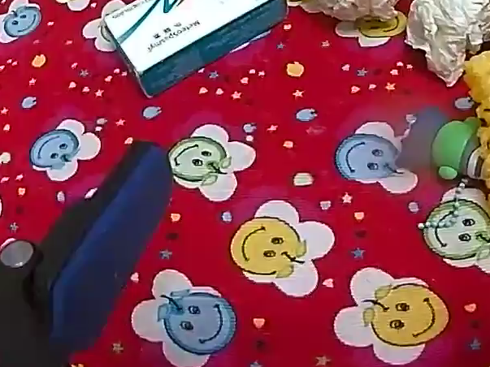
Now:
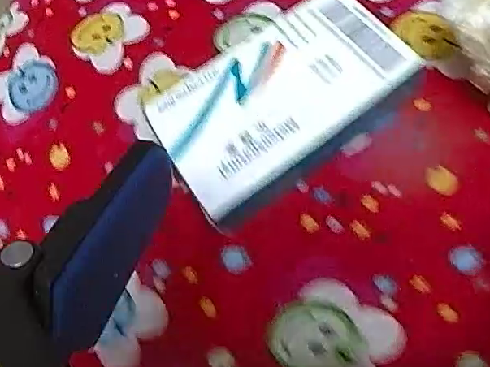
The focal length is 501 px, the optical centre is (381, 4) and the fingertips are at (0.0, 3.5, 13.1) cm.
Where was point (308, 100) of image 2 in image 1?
[208, 11]
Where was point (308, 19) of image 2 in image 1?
out of view
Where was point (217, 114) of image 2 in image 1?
[150, 18]
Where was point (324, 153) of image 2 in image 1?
[217, 46]
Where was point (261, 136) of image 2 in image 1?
[176, 29]
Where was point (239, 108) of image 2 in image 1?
[164, 15]
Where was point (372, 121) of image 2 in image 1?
[252, 34]
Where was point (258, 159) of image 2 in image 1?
[172, 40]
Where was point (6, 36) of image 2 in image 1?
out of view
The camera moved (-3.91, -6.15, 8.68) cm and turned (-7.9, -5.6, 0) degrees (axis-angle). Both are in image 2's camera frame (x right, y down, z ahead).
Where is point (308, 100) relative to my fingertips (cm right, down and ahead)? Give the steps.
In image 1: (208, 11)
Lens distortion: small
Corrected for the turn = (208, 11) rotated by (7.9, 5.6, 0) degrees = (260, -58)
Shift in y = -58 - 100 = -158 px
Pixels from centre = -58 - 4 = -62 px
Depth = (focal length * move down - pixels from centre * move ahead) / shift = (501 * (-6.15) - (-62) * 8.68) / (-158) = (-3081.15 - (-538.16)) / (-158) = -2542.99 / (-158) = 16.1 cm
Right of the camera = (x - centre x) * depth / focal length = (308 - 381) * 16.1 / 501 = -2.3 cm
Down from the camera = (y - centre y) * depth / focal length = (100 - 4) * 16.1 / 501 = 3.1 cm
From the fingertips = (right, down, depth) - fingertips = (-2.3, 3.1, 16.1) - (0.0, 3.5, 13.1) = (-2.3, -0.4, 3.0) cm
Would closing now pinch that exact spot? no
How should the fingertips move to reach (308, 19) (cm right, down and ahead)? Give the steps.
In image 1: out of view, so can't triangulate
Depth by eye ≈ 18.2 cm
Right of the camera = (x - centre x) * depth / focal length = (308 - 381) * 18.2 / 501 = -2.7 cm
Down from the camera = (y - centre y) * depth / focal length = (19 - 4) * 18.2 / 501 = 0.5 cm
From the fingertips = (right, down, depth) - fingertips = (-2.7, 0.5, 18.2) - (0.0, 3.5, 13.1) = (-2.7, -3.0, 5.1) cm
Would closing now pinch that exact spot? no
